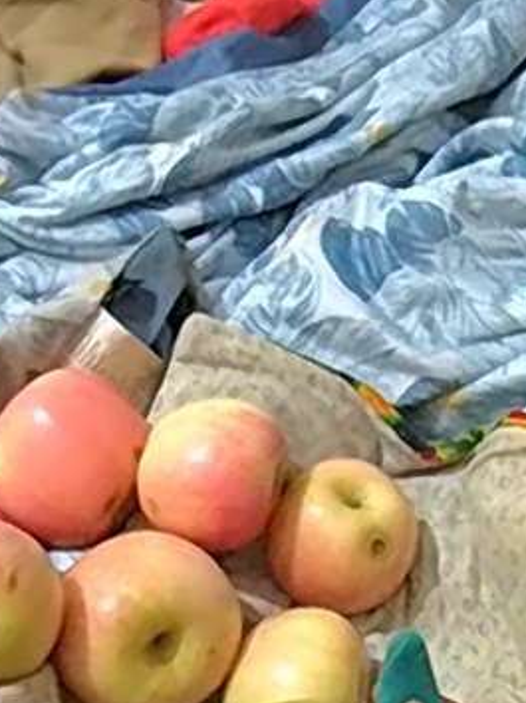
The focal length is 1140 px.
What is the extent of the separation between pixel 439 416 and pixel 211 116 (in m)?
0.298

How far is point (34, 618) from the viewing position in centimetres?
53.9

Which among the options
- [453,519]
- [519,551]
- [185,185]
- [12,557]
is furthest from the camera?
[185,185]

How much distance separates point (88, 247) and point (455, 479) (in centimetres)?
31.0

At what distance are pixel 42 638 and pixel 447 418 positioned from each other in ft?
1.025

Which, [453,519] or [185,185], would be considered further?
[185,185]

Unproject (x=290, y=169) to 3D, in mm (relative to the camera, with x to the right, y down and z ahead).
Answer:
(22, -139, 878)

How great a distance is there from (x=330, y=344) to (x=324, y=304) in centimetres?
2.6

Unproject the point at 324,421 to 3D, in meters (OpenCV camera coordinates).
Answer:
(0.039, 0.044, 0.719)

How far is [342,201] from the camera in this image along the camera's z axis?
797mm

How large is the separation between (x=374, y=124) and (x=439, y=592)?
1.299ft

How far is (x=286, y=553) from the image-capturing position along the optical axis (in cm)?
66.5

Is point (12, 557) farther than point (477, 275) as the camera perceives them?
No

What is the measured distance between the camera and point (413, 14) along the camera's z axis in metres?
1.081

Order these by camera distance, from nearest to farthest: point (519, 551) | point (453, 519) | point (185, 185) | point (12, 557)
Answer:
point (12, 557) < point (519, 551) < point (453, 519) < point (185, 185)

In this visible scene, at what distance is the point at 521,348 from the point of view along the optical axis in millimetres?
730

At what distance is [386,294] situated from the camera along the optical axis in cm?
76.4

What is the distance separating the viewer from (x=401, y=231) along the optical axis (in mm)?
767

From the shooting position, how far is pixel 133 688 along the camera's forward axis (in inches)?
22.42

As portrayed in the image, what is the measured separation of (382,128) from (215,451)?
0.371 metres

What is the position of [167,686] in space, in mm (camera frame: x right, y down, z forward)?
(-47, 168, 579)

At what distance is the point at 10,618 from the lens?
53.2 centimetres

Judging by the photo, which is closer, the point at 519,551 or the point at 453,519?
the point at 519,551
